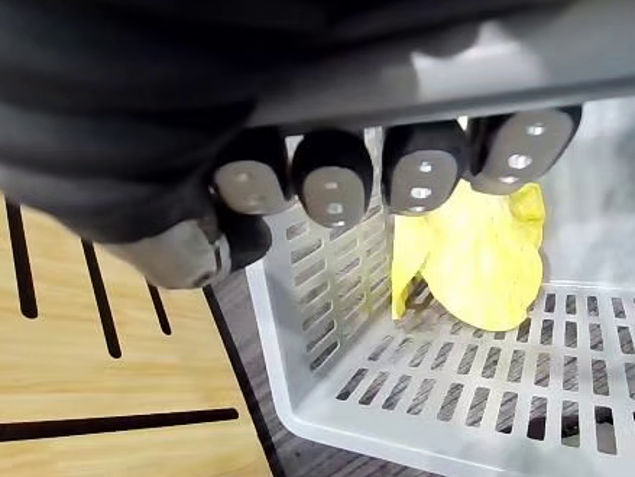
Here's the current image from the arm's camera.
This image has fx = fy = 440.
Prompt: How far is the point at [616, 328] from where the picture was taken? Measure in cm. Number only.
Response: 27

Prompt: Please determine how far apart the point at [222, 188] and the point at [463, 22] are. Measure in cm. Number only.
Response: 6

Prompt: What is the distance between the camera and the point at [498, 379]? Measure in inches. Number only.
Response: 10

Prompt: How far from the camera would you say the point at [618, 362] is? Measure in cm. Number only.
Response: 25

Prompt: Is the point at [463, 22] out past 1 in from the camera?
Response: yes

